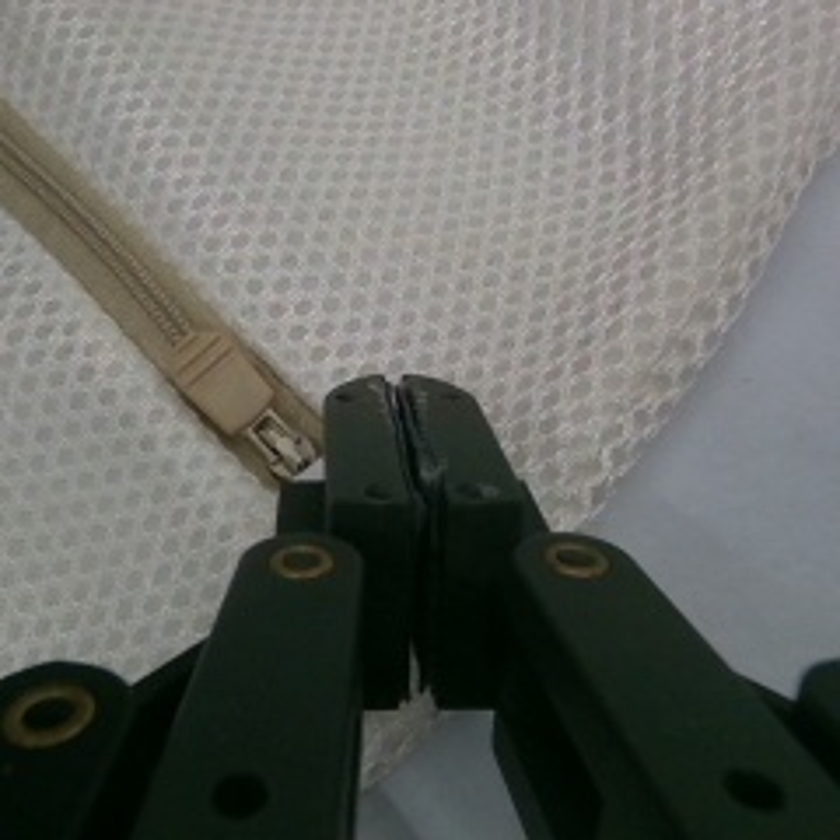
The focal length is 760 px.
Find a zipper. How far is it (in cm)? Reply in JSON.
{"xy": [239, 393], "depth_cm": 10.3}
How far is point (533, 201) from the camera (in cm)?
11.9
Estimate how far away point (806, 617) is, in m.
0.102
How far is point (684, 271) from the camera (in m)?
0.102
